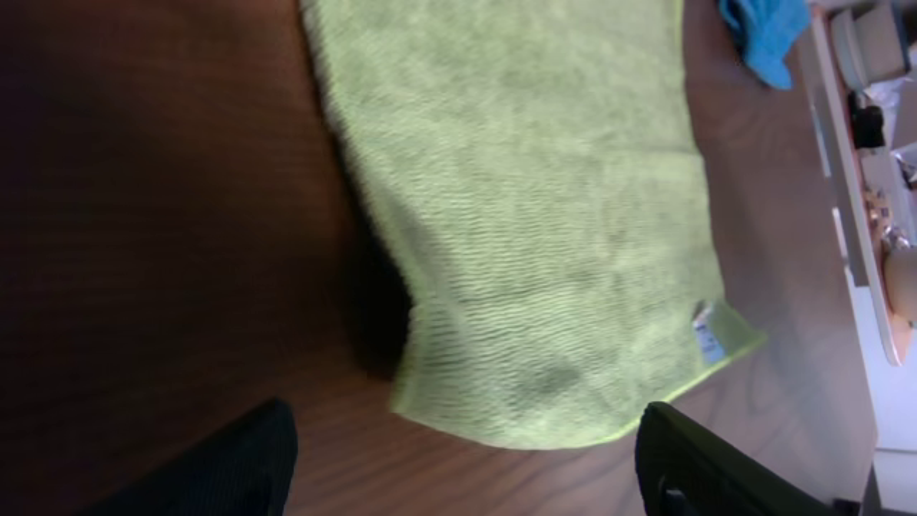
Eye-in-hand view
Prompt: Left or right of the claw is the lime-green cloth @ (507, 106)? Tell me briefly.
Response: Should be right.

Prompt: Up-down offset from the TCP line to the lime-green cloth, per the wrist camera? Answer in a sentence.
Response: I'd say 4.4 centimeters up.

Prompt: fingertips to the lime-green cloth, forward component along the tool axis only? Tell me briefly.
Response: About 13.1 centimeters, forward only.

